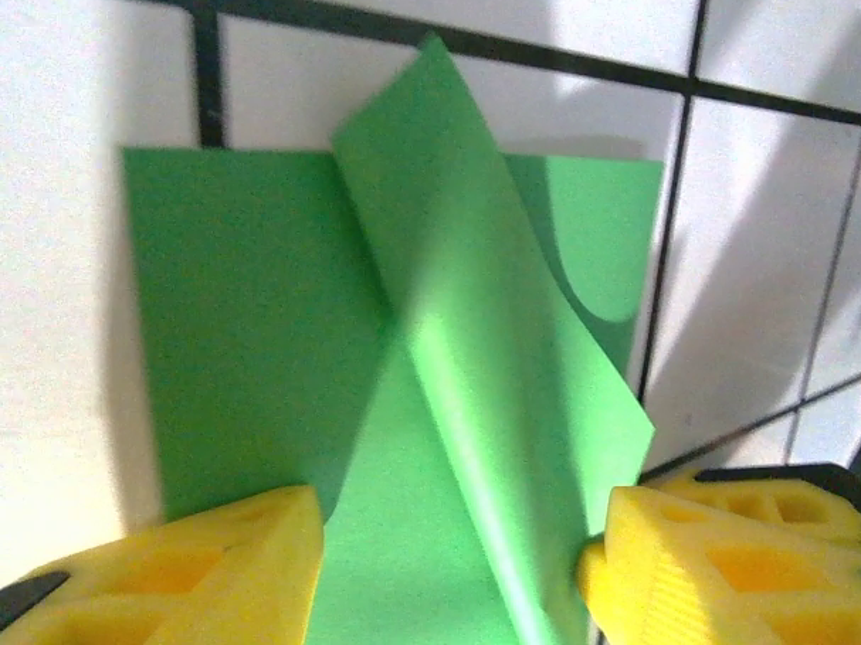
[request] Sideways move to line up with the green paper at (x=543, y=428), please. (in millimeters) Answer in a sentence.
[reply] In the left-right direction, the green paper at (x=543, y=428) is displaced from the claw by 17 mm to the right.
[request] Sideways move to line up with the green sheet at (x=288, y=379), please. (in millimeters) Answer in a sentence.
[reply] In the left-right direction, the green sheet at (x=288, y=379) is displaced from the claw by 26 mm to the left.
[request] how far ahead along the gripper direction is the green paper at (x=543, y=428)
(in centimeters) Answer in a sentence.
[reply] Along the gripper's pointing direction, the green paper at (x=543, y=428) lies ahead of the fingertips by 2.2 cm.
